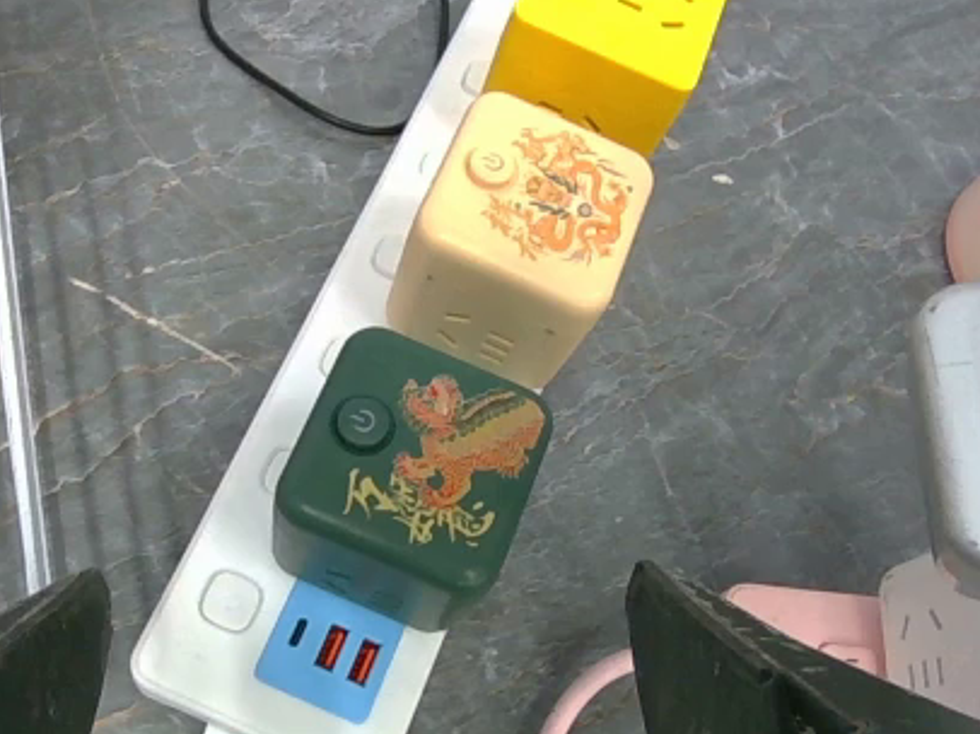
To push the white power strip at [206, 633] aside, should the gripper travel along the right or left part of the frame?
Options: left | right

left

If a tracker's offset is estimated x minus true x (rightward positive), and it put the estimate on the white power strip when the truth was the beige cube at [534, 208], is the offset negative or positive?
Options: negative | positive

negative

Suppose the green dragon cube at [409, 474] gets towed away from the yellow cube at [609, 39]. Which side of the green dragon cube at [409, 474] is at the front, left or right?
Options: left | right

left

If the yellow cube at [609, 39] were pushed toward the right edge of the photo, would it get horizontally farther from the green dragon cube at [409, 474]?
Options: no | yes

yes

Working up from the photo's lower edge, would the white power strip be met sooner than the green dragon cube at [409, 474]?
Options: no | yes

yes

